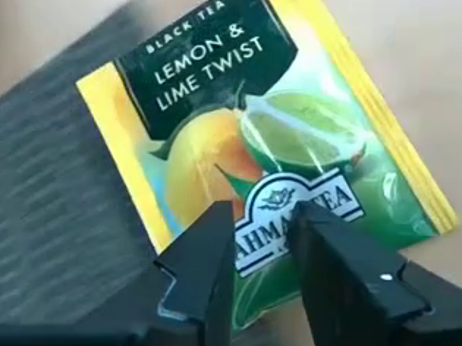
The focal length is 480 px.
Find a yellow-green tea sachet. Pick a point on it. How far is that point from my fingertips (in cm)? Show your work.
Where the fingertips would meet: at (275, 228), depth ~ 10.9 cm
Yellow-green tea sachet: at (242, 116), depth ~ 11.3 cm
Ahead = object depth - fingertip depth = 11.3 - 10.9 = 0.4 cm
Right of the fingertips ~ -0.7 cm
Down from the fingertips ~ -2.6 cm
Straight-line distance = sqrt(ahead**2 + right**2 + down**2) = sqrt(0.4**2 + (-0.7)**2 + (-2.6)**2) = 2.7 cm
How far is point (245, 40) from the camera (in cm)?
11.5
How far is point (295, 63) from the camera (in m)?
0.110
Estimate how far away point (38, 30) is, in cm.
14.3
